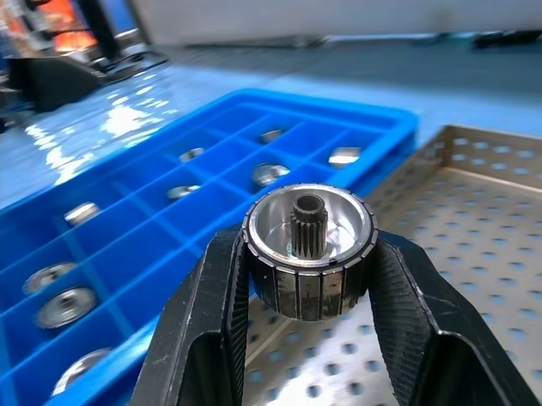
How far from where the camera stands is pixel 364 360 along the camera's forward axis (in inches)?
6.57

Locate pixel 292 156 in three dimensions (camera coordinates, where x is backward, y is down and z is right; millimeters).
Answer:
(-275, -40, 21)

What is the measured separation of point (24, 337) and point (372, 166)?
0.766 ft

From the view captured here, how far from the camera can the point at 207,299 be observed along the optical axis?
6.4 cm

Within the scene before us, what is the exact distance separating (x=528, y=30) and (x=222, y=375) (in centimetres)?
58.6

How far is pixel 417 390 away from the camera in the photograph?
63mm

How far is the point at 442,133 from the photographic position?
0.251 m

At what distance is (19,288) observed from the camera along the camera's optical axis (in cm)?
22.6

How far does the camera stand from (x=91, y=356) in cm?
16.8

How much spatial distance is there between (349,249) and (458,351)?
30 millimetres

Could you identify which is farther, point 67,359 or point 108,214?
point 108,214

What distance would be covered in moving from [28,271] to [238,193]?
15.6 cm

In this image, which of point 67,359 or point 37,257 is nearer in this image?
point 67,359

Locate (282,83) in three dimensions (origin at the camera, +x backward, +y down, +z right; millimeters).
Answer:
(-547, -202, 25)

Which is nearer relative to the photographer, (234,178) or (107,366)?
(107,366)

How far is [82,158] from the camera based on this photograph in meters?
0.488

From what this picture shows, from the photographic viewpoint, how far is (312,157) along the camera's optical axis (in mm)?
258
